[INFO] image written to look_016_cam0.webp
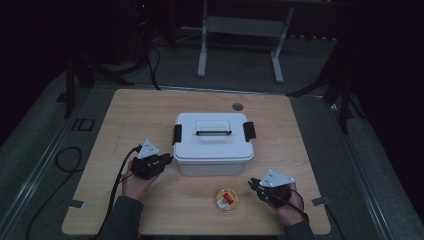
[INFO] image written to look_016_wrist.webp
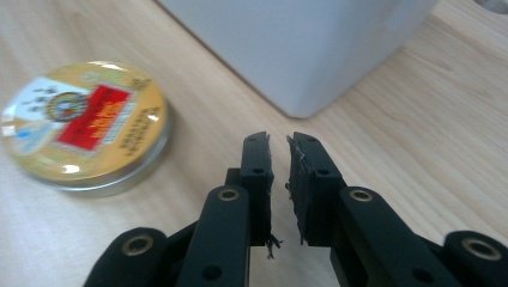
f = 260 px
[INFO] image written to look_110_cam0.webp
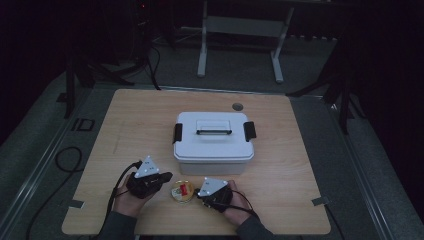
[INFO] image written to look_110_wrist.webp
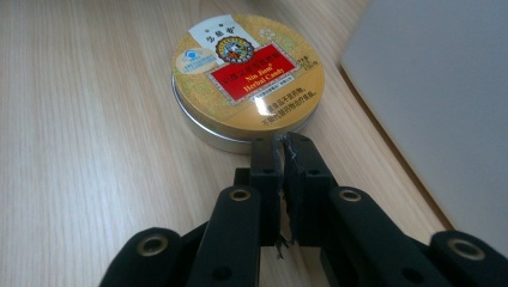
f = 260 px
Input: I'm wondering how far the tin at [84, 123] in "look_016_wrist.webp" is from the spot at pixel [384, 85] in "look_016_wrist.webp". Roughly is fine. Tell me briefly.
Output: Close to 0.20 m.
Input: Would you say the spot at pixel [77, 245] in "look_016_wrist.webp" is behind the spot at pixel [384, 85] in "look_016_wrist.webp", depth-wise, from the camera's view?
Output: no
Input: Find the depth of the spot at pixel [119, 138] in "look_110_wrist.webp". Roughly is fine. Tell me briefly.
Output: About 0.12 m.
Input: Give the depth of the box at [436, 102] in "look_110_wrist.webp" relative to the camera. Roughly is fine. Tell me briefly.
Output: 0.11 m.
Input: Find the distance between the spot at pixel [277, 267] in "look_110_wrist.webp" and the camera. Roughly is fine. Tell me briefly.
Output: Close to 0.10 m.
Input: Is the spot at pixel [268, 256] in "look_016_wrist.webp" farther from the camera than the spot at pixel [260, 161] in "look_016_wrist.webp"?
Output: yes
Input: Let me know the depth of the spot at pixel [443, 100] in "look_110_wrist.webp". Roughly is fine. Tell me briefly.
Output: 0.10 m.
